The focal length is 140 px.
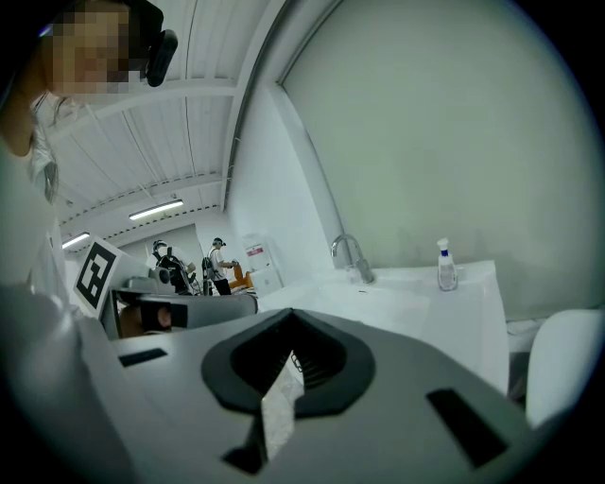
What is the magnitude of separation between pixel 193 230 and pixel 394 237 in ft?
14.407

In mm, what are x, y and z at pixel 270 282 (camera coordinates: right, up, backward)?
(-324, -473, -1629)

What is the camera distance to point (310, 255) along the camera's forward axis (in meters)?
1.059

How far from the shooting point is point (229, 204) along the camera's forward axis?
3.215 meters

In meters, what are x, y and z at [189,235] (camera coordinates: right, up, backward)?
(-2.974, 0.171, -3.352)

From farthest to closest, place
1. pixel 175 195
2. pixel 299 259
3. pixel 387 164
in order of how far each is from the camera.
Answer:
pixel 175 195 → pixel 299 259 → pixel 387 164

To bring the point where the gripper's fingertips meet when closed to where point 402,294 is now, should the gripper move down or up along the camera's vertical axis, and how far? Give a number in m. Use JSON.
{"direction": "down", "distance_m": 0.137}

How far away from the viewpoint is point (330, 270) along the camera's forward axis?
0.894 m

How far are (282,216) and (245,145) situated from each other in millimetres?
1154

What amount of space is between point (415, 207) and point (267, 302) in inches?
34.92

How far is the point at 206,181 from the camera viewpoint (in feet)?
7.652

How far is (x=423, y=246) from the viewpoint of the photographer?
0.533 m

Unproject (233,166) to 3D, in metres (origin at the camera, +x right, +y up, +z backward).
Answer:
(-1.114, 1.304, -2.183)

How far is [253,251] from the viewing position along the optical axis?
1653mm

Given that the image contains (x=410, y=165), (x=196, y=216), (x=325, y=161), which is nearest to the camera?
(x=410, y=165)

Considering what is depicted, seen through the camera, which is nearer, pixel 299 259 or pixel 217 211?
pixel 299 259

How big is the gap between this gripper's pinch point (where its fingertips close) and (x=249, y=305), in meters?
0.038

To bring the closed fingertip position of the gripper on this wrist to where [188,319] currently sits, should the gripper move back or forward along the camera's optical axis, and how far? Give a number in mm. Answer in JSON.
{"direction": "back", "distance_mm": 20}

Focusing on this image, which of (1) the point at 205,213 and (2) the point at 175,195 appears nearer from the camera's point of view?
(2) the point at 175,195

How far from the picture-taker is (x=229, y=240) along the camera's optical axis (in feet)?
12.470

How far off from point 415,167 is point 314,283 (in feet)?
2.667

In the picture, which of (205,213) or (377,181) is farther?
(205,213)

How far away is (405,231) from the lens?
0.596 m

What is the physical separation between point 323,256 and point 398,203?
54.3 cm

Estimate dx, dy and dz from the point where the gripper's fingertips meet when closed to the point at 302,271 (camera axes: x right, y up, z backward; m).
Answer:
(0.047, -0.207, -1.120)

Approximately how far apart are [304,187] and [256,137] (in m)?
0.918

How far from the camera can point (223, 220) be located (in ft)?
12.562
